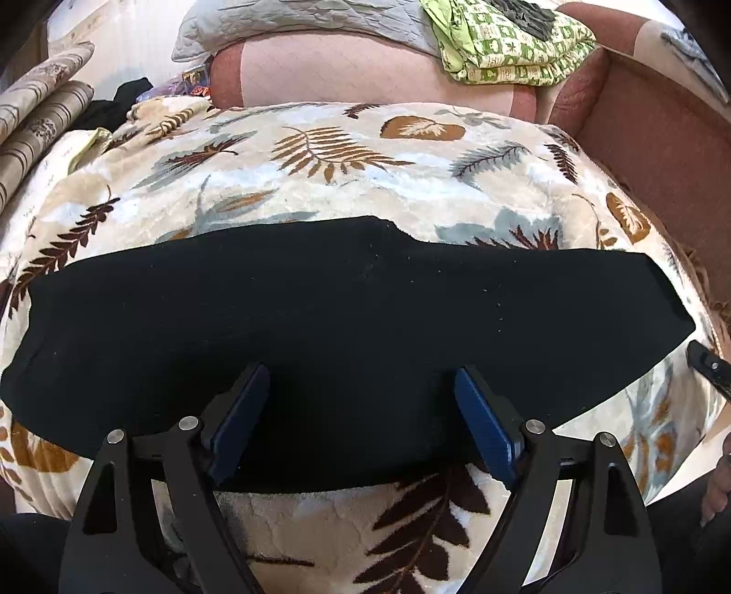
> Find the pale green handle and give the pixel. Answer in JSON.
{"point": null}
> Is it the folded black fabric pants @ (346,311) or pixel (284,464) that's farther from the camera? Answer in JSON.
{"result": "folded black fabric pants @ (346,311)"}
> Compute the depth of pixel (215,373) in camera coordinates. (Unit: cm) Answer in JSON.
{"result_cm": 11.4}
